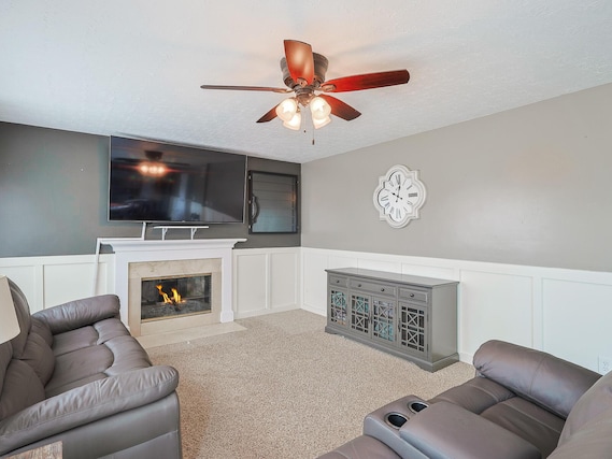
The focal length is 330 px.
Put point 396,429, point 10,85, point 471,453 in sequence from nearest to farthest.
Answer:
point 471,453 → point 396,429 → point 10,85

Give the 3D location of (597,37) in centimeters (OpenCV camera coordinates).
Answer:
(163, -108, 187)

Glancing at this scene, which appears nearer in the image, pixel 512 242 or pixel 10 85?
pixel 10 85

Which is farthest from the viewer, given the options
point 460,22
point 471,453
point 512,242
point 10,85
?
point 512,242

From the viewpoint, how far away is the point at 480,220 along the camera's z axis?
10.6ft

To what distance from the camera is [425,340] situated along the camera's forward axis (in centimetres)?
315

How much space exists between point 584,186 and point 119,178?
4.37m

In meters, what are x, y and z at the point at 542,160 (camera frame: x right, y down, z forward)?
(1.99, -0.58, 2.81)

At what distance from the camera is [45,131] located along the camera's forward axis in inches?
140

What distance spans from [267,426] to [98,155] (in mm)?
3478

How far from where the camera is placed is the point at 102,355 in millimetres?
2200

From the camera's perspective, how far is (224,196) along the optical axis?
4.47 m

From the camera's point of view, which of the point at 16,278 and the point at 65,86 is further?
the point at 16,278

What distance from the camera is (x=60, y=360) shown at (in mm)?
2194

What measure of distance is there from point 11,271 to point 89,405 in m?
2.88

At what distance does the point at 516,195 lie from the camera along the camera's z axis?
2970 mm

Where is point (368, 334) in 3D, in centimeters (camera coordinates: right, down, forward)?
(69, 117, 370)

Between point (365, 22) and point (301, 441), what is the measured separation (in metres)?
2.44

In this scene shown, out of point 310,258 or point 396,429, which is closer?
point 396,429

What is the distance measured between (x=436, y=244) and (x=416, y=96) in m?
1.62

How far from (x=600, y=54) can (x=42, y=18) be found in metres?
3.18

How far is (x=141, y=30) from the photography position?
1803 mm

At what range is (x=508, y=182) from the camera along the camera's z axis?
302 centimetres
